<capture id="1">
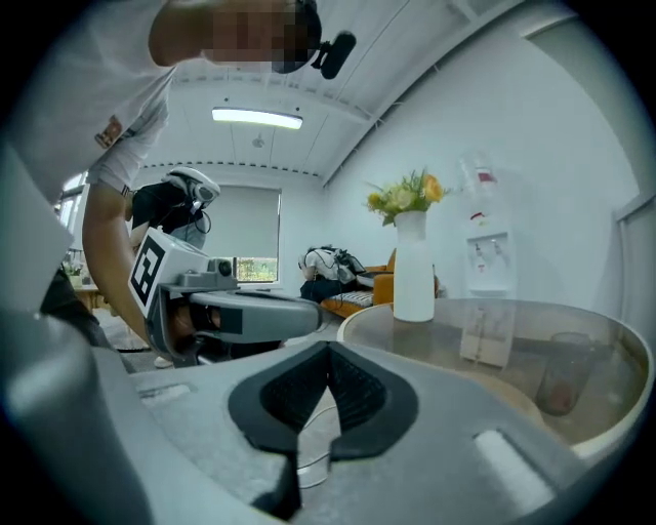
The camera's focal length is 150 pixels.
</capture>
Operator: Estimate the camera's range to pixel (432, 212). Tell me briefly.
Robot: About 128 cm from the camera.
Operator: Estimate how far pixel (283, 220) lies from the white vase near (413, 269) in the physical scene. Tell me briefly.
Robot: Somewhere around 342 cm.
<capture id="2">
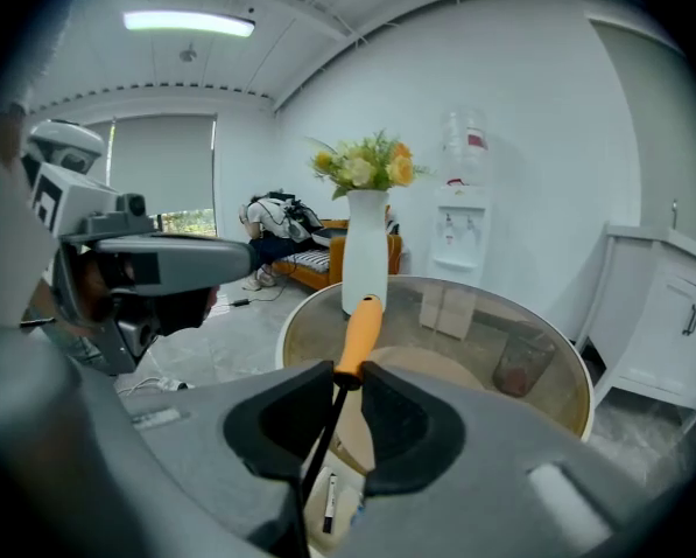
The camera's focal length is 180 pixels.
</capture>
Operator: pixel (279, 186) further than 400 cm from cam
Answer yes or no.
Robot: No.
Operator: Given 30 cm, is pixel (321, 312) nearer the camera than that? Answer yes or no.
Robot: No.
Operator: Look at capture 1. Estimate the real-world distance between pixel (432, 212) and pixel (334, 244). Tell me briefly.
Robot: I'd say 213 cm.
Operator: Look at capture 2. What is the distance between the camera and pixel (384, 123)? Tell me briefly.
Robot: Estimated at 123 cm.
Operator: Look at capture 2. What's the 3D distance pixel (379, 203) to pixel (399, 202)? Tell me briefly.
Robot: I'd say 124 cm.
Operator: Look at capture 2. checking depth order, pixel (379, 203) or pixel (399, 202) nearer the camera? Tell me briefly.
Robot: Pixel (379, 203) is nearer.
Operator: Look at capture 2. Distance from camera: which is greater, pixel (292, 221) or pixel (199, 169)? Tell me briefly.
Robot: Pixel (199, 169) is further away.
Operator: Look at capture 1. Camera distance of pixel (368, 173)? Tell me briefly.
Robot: Pixel (368, 173) sits about 218 cm away.
